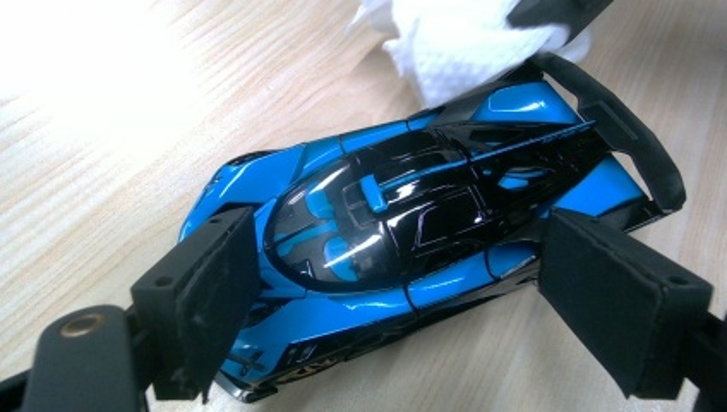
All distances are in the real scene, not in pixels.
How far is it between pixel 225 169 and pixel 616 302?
0.095 m

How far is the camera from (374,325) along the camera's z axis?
0.278 ft

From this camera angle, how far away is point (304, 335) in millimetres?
83

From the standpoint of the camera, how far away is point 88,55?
178 mm

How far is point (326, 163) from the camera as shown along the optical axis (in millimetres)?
104

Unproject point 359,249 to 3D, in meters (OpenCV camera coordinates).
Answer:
(-0.001, 0.010, 0.089)

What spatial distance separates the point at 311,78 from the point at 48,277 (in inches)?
4.91

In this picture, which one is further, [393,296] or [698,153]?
[698,153]

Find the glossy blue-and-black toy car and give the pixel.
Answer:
(412, 249)

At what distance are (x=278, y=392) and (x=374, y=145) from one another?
75mm

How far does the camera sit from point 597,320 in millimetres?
71

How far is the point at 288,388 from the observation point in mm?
107

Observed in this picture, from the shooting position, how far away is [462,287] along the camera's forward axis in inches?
3.47

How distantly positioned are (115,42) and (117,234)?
0.111 m

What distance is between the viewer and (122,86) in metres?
0.167

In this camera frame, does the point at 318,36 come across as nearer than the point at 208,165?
No

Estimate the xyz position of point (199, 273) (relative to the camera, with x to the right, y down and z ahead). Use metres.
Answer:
(-0.028, 0.012, 0.064)

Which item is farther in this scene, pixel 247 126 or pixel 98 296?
pixel 247 126
